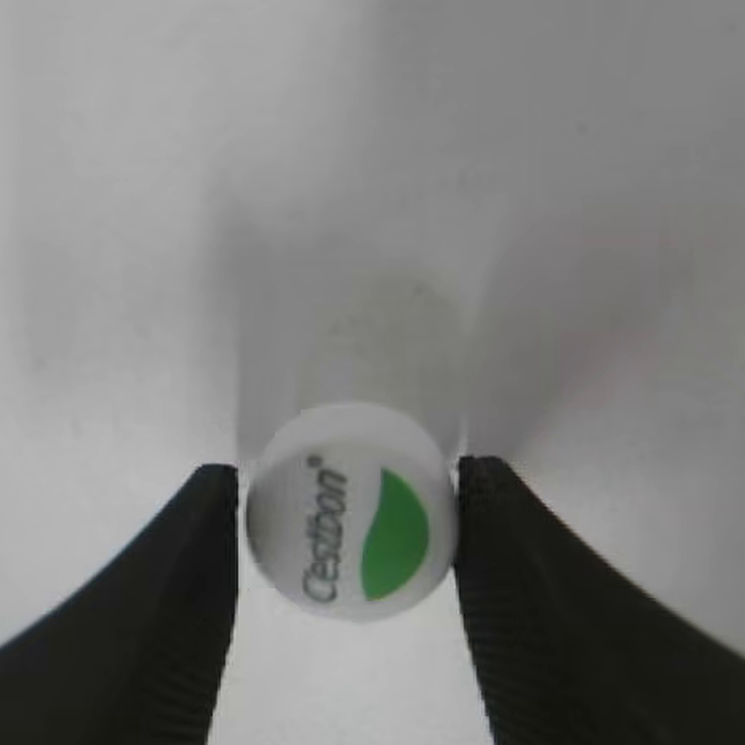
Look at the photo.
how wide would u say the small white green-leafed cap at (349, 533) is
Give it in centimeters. About 3.0 centimeters.
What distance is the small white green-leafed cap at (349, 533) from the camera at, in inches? Depth: 4.3 inches.
